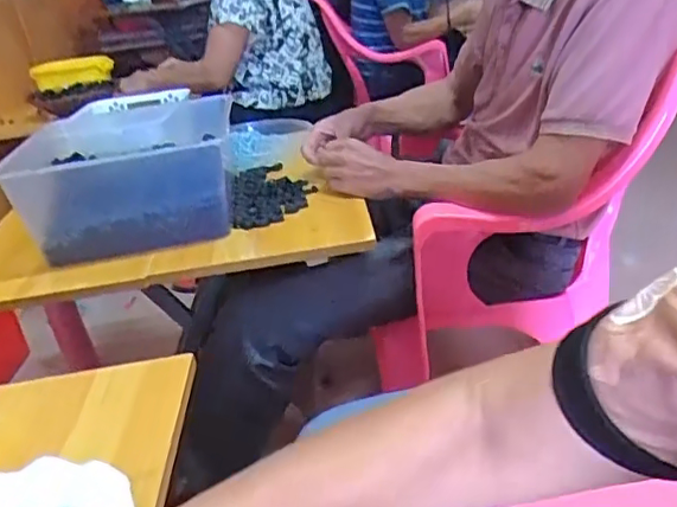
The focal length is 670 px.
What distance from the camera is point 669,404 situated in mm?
270

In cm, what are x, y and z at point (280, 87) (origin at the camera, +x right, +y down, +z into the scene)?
(-14.7, -42.8, 174.6)

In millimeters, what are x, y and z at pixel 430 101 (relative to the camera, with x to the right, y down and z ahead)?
(161, -265, 1163)

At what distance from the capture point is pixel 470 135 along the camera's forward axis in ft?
3.46

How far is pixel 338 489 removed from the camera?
1.073 ft

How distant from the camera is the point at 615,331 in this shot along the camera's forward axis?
0.29m

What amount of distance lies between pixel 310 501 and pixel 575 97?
0.70 m

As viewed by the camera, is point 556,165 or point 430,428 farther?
point 556,165

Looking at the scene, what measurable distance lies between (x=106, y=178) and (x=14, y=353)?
3.450 ft

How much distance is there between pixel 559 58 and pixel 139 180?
1.945ft

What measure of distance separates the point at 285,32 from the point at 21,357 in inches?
41.54

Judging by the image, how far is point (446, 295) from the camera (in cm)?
101.6

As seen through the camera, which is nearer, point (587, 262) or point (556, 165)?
point (556, 165)

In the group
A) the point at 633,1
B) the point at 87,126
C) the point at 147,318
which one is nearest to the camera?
the point at 633,1

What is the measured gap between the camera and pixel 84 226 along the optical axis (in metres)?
0.93

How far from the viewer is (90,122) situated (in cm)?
110.8

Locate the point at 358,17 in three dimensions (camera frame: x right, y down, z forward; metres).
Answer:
(0.063, -0.717, 2.049)

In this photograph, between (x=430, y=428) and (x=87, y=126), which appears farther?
(x=87, y=126)

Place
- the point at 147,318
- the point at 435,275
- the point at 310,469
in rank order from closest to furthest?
the point at 310,469 < the point at 435,275 < the point at 147,318

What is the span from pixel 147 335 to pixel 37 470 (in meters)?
1.22

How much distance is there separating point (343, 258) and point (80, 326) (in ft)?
3.23

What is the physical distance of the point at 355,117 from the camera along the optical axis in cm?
113.5

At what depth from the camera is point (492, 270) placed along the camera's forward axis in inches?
40.94
